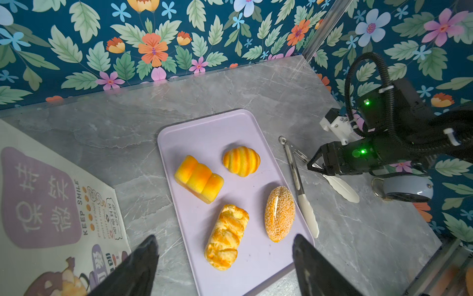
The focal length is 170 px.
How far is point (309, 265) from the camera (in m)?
0.076
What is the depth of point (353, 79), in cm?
60.0
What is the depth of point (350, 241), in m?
0.407
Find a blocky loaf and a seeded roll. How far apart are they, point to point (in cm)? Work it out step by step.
Blocky loaf: pixel (199, 179), depth ≈ 31.4 cm
Seeded roll: pixel (279, 214), depth ≈ 34.9 cm
Difference in the image plane ≈ 18.1 cm
Depth difference = 34.9 - 31.4 = 3.5 cm
Distance = sqrt(difference in the image plane^2 + depth difference^2) = sqrt(18.1^2 + 3.5^2) = 18.4 cm
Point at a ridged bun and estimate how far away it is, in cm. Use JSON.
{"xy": [241, 161], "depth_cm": 38.4}
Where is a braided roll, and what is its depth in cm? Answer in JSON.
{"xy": [227, 237], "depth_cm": 31.1}
